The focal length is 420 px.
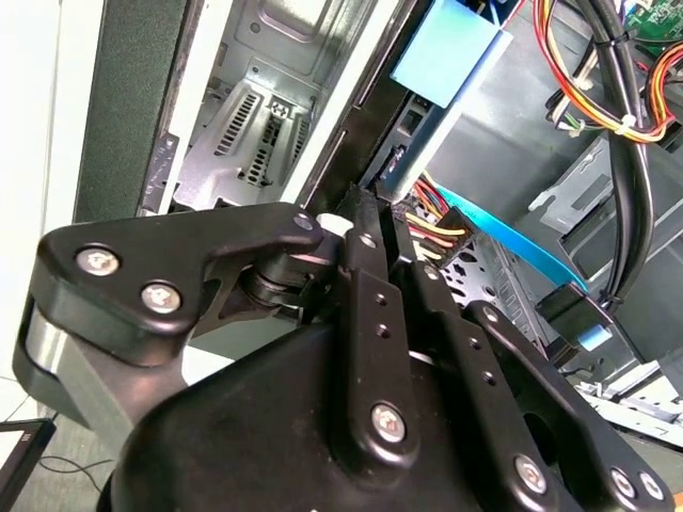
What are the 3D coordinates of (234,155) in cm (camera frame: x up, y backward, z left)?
(4.6, -19.9, 5.0)

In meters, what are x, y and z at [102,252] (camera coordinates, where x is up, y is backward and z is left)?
(0.000, -0.072, 0.041)

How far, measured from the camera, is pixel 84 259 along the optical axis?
69mm

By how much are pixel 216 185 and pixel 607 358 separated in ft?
0.700

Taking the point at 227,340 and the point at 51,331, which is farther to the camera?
the point at 227,340

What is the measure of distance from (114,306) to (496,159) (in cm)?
30.0

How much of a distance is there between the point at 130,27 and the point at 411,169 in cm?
9.7

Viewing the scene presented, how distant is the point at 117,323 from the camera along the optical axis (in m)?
0.065

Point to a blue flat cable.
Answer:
(512, 234)

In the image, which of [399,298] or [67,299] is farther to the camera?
[399,298]

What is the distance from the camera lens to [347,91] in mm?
132

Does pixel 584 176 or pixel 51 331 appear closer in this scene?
pixel 51 331

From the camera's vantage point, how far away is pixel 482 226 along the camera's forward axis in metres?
0.202

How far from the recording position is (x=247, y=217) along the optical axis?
104mm

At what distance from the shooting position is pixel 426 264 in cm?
12.7

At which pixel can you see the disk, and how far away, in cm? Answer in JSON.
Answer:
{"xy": [447, 52], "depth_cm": 12.2}

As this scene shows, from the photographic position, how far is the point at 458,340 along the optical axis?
0.306 ft

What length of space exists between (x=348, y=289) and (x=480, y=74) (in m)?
0.087

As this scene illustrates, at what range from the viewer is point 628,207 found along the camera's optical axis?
8.08 inches
